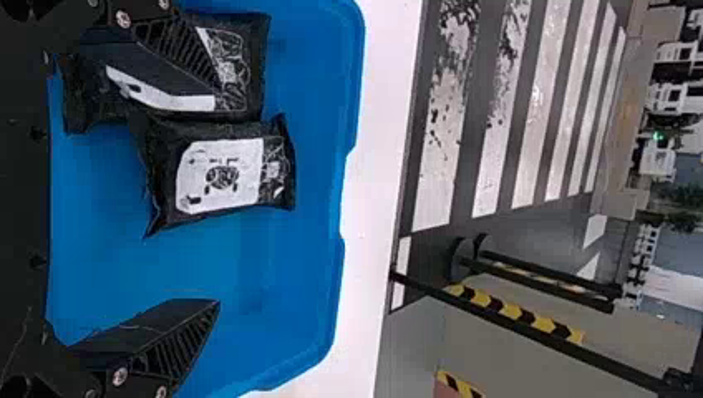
* **closest to lens, the black packets seen at (219, 176) or the point at (667, 214):** The black packets seen at (219, 176).
* **camera range to the point at (312, 50):** 1.0 feet.
* **range to the point at (680, 103):** 23.0 feet.
* **estimated depth of the point at (521, 116):** 9.2 feet.
* **distance camera to the point at (511, 287):** 8.2 feet.
* **the point at (632, 32) z distance from camera:** 16.7 feet.
